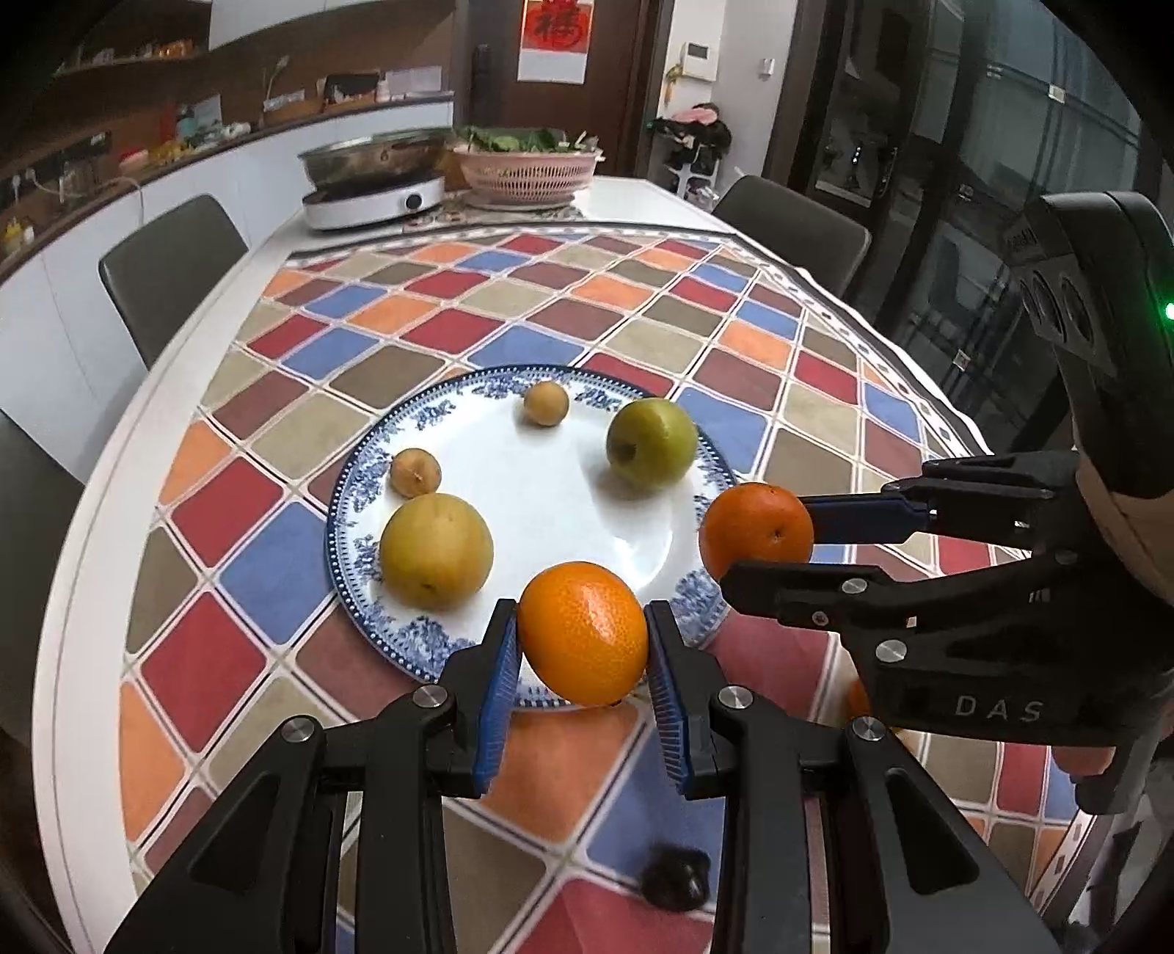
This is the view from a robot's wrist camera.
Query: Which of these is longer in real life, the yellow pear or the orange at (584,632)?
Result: The yellow pear
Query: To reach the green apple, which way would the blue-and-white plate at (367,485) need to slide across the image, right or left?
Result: Right
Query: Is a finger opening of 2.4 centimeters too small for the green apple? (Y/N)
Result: Y
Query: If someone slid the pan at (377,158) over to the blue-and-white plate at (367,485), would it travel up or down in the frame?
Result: Down
